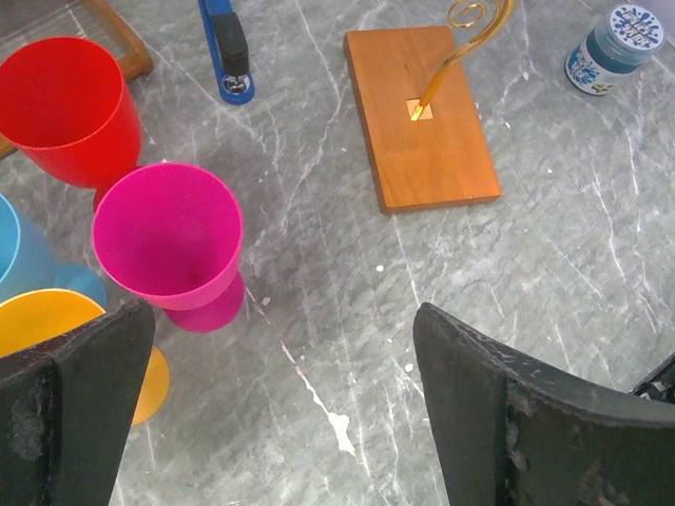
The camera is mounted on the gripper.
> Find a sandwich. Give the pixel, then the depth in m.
The camera can't see the sandwich from here.
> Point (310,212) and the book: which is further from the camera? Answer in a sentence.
There isn't a book in this view.
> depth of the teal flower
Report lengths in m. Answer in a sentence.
I can't answer that: there isn't a teal flower in the photo.
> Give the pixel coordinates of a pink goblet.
(168,237)
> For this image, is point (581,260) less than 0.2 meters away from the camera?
No
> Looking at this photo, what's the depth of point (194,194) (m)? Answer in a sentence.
The depth is 0.290 meters.
